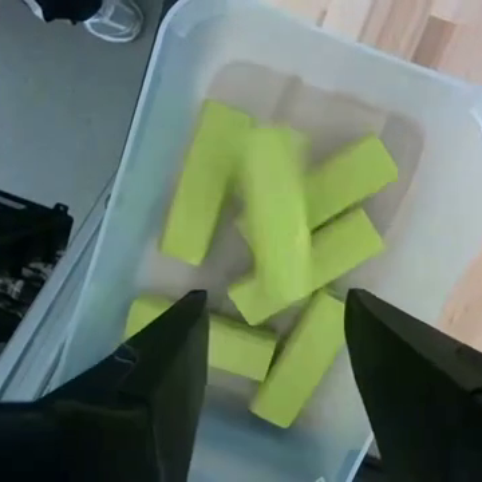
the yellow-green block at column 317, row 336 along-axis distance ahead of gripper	8.7 cm.
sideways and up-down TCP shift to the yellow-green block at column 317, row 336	Right 2.5 cm and down 6.5 cm.
